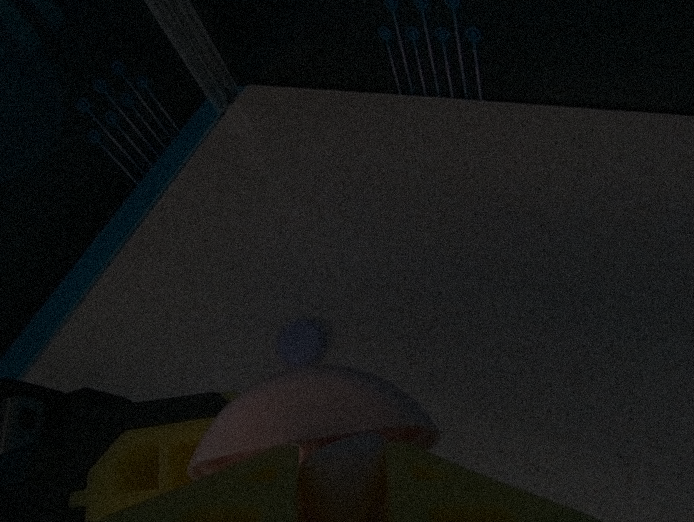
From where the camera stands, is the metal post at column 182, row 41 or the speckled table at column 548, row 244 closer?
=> the speckled table
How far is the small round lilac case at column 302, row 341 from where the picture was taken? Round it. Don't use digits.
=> fifty-one centimetres
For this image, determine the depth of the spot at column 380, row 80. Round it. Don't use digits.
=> seventy-one centimetres
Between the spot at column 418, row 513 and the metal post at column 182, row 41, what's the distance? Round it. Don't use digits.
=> eighty-four centimetres
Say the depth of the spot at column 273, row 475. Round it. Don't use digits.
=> eight centimetres
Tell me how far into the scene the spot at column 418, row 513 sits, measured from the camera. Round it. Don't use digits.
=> seven centimetres
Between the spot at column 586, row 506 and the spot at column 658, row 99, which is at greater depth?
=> the spot at column 658, row 99
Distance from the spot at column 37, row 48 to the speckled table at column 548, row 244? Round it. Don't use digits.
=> sixty-three centimetres
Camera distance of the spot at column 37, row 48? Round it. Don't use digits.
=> sixty-three centimetres
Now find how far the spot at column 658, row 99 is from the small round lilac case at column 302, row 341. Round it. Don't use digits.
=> forty-four centimetres
